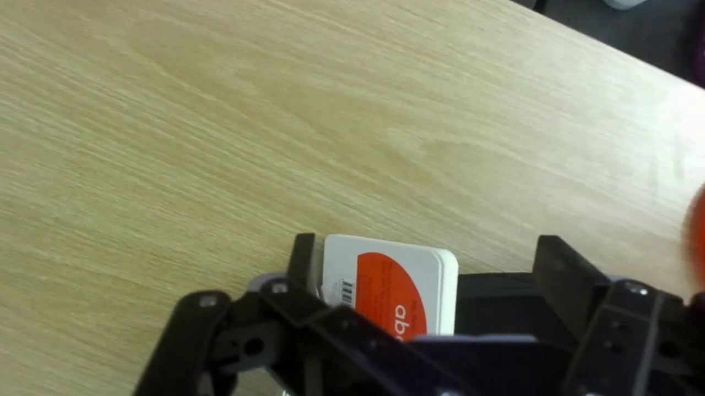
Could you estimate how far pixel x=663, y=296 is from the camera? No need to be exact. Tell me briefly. Roughly 115 millimeters from the viewpoint.
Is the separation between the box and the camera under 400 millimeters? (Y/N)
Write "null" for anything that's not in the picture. Y.
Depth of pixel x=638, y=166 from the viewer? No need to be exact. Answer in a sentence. The depth is 323 millimeters.
